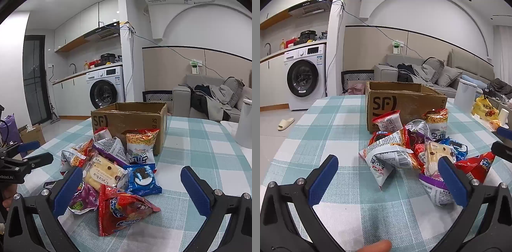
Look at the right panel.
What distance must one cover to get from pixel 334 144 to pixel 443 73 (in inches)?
81.93

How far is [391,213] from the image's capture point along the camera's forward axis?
16.7 centimetres

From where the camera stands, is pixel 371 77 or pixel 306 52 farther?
pixel 371 77

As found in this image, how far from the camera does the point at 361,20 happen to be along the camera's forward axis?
4.729 feet

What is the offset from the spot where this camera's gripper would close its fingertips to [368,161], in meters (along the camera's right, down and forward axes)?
(-0.034, 0.037, 0.083)

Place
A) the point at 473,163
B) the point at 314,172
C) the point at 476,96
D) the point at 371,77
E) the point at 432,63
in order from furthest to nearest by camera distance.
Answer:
the point at 371,77
the point at 432,63
the point at 476,96
the point at 473,163
the point at 314,172

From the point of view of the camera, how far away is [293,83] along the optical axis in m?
1.259

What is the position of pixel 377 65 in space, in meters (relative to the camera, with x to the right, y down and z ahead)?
(-0.145, -0.987, 1.786)

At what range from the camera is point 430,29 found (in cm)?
168.6

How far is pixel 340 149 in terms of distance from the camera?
296mm

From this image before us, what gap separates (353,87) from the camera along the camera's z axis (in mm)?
2089

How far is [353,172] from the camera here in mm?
241

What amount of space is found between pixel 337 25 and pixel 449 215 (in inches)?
79.04

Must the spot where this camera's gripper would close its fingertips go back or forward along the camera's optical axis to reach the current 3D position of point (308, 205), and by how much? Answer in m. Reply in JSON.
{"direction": "back", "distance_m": 0.085}

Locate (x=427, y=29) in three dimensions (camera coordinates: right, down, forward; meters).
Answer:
(0.822, -1.899, 1.689)

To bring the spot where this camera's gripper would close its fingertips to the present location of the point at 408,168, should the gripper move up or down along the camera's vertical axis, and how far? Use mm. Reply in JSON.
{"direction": "down", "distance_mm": 47}

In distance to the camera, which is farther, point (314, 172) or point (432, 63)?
point (432, 63)

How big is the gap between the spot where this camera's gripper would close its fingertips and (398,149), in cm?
8.8

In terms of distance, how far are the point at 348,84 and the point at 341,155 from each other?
2059 mm

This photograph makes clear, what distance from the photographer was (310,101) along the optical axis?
1.599 m

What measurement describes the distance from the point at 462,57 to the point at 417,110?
290.4cm

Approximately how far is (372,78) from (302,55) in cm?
133.4

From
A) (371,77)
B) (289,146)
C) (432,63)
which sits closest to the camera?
(289,146)

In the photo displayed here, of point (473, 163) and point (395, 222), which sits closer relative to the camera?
point (395, 222)

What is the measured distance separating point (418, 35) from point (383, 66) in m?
1.016

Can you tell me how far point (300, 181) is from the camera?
0.206ft

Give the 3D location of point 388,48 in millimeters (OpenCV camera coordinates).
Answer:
(39, -1389, 1824)
